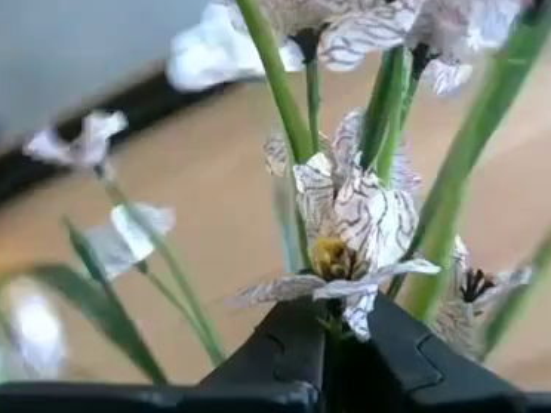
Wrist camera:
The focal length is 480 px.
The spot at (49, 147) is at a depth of 10.8 inches.
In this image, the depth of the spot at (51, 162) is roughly 10.7 inches.
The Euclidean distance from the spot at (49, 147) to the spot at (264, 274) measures 5.6 inches.
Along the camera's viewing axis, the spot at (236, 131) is 10.7 inches out.
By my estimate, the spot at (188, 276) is 10.0 inches from the camera.
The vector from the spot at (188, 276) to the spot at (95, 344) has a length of 2.3 inches.
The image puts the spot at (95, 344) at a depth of 9.7 inches.
